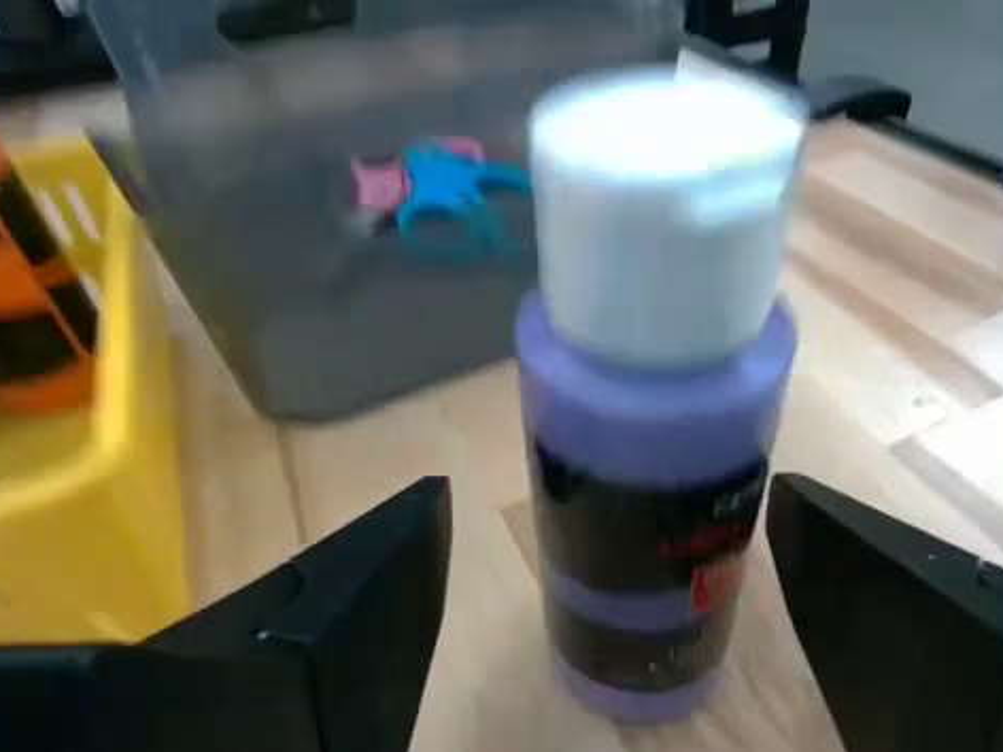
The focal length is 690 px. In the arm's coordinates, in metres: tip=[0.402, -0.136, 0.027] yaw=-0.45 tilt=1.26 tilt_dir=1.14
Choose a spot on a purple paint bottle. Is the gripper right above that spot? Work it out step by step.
Purple paint bottle: at (655, 330)
Where the gripper would land: (622, 509)
Gap right in the picture ≈ 0.003 m
Gap up in the picture ≈ -0.017 m (measured in the arm's xy plane; from this camera angle, the point appears above the landing spot)
Picture right, in the arm's axes = (cos(yaw), sin(yaw)) = (cos(-0.45), sin(-0.45)) = (0.900, -0.435)
Picture up, in the arm's axes = (-sin(yaw), cos(yaw)) = (0.435, 0.900)
Move = gap right × picture right + gap up × picture up = 0.003 × (0.900, -0.435) + (-0.017) × (0.435, 0.900) = (-0.005, -0.017) m
Target = tip + move = (0.402, -0.136) + (-0.005, -0.017) = (0.397, -0.153) m
Distance to move = √((-0.005)² + (-0.017)²) = 0.018 m
Lined up (within 0.02 m)? 0.018 < 0.02, so yes
